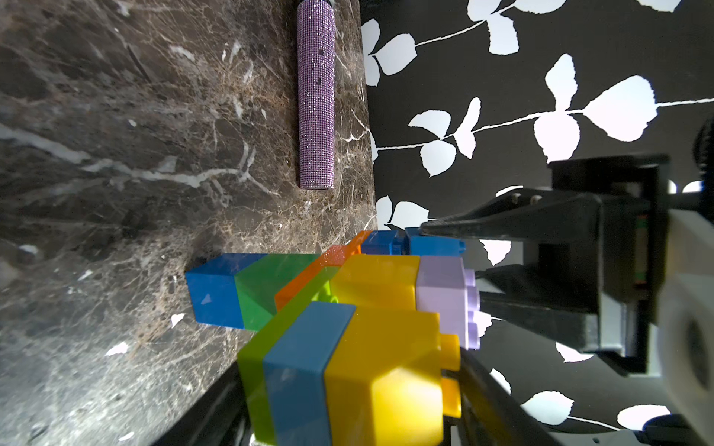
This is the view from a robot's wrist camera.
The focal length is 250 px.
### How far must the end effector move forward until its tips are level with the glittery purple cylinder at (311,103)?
22 cm.

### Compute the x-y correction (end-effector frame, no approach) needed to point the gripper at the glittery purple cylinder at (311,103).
4 cm left / 7 cm up.

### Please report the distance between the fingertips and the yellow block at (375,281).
3 cm.

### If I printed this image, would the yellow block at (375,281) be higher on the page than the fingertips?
Yes.

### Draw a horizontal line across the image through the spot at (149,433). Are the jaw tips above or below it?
Above.

